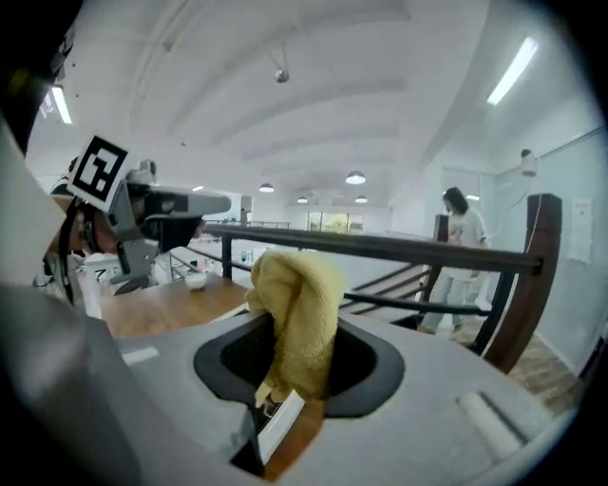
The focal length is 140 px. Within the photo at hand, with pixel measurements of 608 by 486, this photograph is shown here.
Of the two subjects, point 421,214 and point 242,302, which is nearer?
point 242,302

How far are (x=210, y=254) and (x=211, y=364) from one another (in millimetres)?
1100

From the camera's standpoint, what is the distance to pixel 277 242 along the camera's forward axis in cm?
62.3

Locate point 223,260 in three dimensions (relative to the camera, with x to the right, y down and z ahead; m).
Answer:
(-0.505, 0.121, 0.845)

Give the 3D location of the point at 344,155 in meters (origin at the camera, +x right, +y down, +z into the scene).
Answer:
(1.322, -2.788, 4.161)

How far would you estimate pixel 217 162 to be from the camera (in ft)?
15.107

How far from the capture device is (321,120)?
112.52 inches

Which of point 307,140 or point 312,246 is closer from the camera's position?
point 312,246

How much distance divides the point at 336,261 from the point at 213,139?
4923 mm

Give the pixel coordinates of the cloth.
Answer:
[302,305]

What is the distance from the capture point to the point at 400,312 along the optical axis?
153.6 centimetres

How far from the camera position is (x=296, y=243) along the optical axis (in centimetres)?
58.2

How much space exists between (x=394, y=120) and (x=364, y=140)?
3.369ft

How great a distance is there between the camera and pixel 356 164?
454.1 centimetres

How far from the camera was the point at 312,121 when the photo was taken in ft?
9.554

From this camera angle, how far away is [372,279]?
181.8 cm

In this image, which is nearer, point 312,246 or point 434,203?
point 312,246

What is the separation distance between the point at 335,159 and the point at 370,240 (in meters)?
4.962
